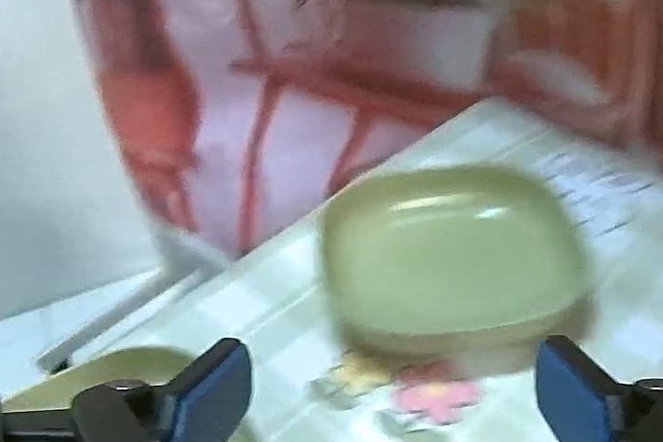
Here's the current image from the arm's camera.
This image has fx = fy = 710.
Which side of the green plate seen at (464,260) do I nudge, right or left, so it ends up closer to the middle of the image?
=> right
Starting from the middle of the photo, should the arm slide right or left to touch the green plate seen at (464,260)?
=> right
